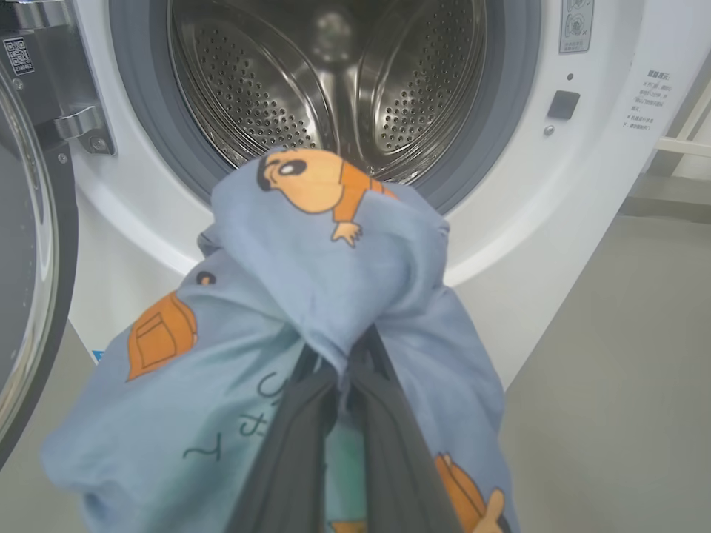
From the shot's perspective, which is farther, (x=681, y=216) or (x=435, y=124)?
(x=681, y=216)

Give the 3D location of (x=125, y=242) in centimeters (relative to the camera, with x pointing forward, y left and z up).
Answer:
(35.4, 22.5, 2.3)

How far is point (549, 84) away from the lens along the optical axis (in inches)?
12.10

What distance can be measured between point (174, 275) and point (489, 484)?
36.6cm

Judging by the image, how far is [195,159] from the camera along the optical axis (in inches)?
13.14

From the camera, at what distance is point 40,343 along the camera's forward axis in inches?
7.05

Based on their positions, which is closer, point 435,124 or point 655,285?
point 435,124

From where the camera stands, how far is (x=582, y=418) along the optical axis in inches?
23.26

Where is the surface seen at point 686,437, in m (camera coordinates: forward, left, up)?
(0.576, -0.558, -0.288)

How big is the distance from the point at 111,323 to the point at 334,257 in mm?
439

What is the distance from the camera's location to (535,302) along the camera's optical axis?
431 mm

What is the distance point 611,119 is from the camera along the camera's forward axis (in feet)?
1.014

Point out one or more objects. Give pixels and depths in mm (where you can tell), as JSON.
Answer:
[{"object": "drum", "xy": [332, 82]}, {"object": "blue garment", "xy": [324, 281], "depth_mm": 85}]

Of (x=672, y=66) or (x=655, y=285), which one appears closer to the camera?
(x=672, y=66)

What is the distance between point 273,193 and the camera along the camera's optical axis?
0.309ft

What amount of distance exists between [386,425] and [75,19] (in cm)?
35.5

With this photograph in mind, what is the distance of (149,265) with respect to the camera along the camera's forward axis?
371 millimetres

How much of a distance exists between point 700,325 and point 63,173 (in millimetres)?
1176
